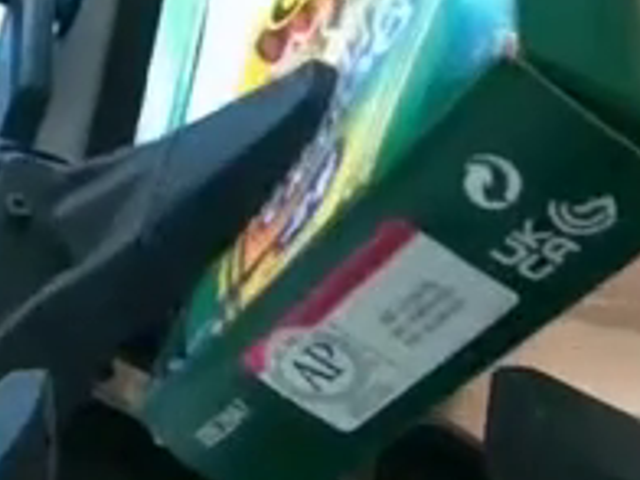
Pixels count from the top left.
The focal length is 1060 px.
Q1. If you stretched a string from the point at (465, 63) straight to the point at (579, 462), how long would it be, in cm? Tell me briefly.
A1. Around 3.6 centimeters, point to point.

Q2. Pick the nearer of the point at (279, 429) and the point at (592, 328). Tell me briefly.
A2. The point at (279, 429), I think.

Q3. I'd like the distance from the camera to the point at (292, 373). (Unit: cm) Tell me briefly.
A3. The camera is 12.6 centimeters from the point at (292, 373).

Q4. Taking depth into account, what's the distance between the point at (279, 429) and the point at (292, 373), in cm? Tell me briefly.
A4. roughly 1.0 centimeters

